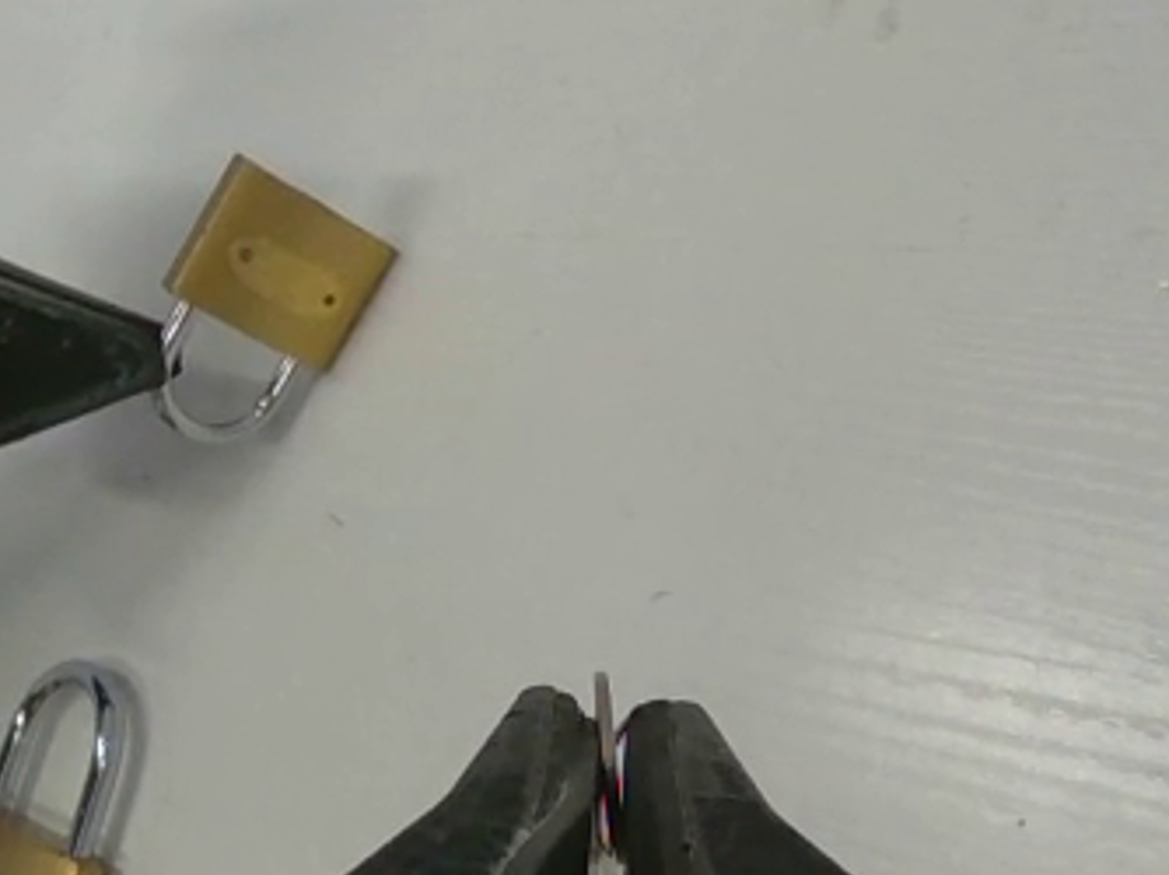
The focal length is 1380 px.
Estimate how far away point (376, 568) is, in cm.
34.4
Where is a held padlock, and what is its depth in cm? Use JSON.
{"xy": [278, 267], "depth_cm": 35.6}
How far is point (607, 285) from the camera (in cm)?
32.4
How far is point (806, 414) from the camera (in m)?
0.282
